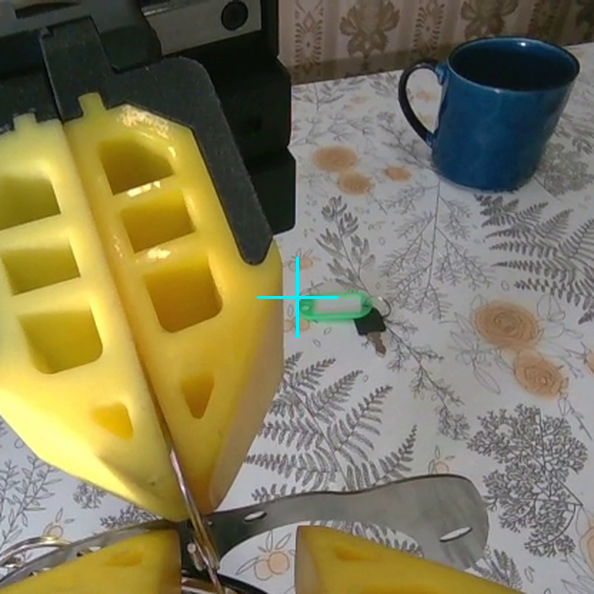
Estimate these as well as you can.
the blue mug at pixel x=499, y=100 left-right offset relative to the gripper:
Right by 18.5 centimeters.
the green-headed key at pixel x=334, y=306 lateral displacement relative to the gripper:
Right by 6.9 centimeters.
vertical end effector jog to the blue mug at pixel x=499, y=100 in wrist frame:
Up by 6.2 centimeters.
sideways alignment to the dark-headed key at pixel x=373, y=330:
Right by 9.1 centimeters.
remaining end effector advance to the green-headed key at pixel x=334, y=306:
27.3 centimeters.
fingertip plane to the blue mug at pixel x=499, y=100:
34.1 centimeters.
